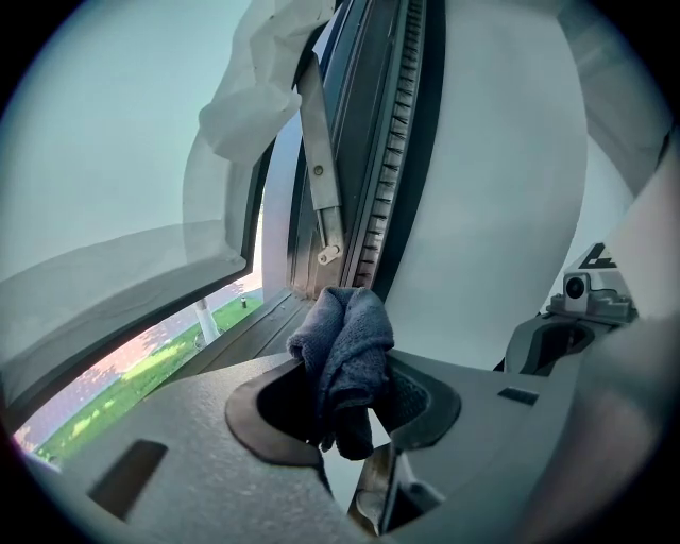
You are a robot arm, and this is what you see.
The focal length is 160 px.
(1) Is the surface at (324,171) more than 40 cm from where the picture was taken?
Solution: No.
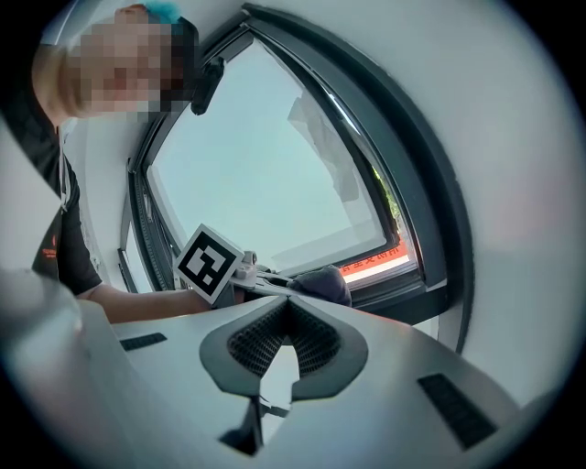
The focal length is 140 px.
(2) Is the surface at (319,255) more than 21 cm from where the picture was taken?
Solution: Yes.
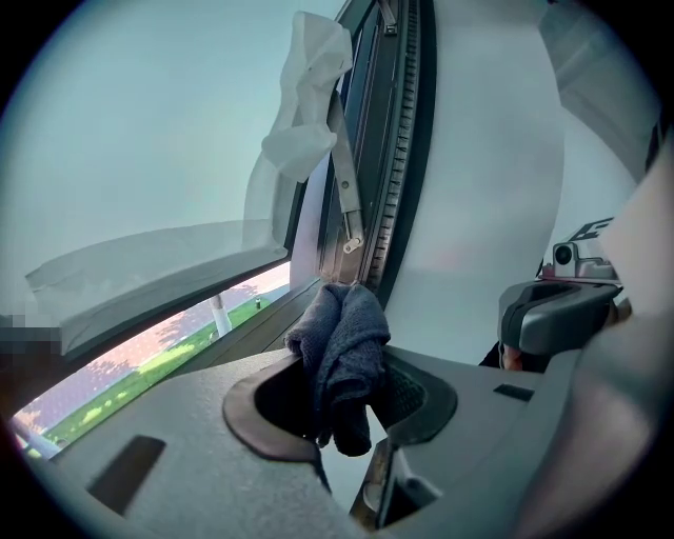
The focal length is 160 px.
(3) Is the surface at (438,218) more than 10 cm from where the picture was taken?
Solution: Yes.
